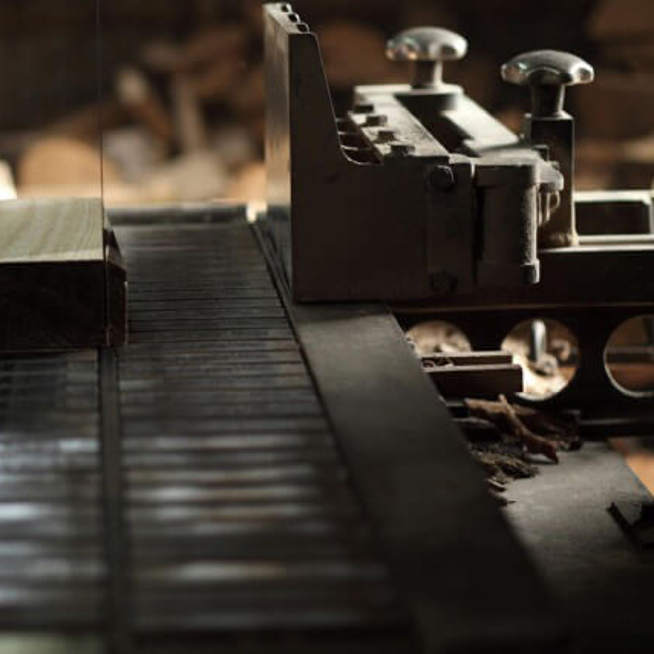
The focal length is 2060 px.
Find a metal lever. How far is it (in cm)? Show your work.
Position in the image: (552, 127)
Edge pixels: (544, 51), (564, 247)
Span in pixels = sqrt((564 - 544)^2 + (247 - 51)^2) = 197 px
Physical span ≈ 15.5 cm
Distance = focal length * physical span / span in pixels = 2060 * 15.5 / 197 = 162.1 cm
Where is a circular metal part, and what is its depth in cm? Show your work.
Position in the image: (547, 77)
Edge pixels: (501, 77), (593, 78)
Span in pixels = sqrt((593 - 501)^2 + (78 - 77)^2) = 92 px
Physical span ≈ 7.2 cm
Distance = focal length * physical span / span in pixels = 2060 * 7.2 / 92 = 161.2 cm
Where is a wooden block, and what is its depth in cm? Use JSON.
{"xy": [42, 274], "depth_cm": 146.8}
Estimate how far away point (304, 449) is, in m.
1.32
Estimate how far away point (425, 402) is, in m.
1.38
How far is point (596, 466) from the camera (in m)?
1.59
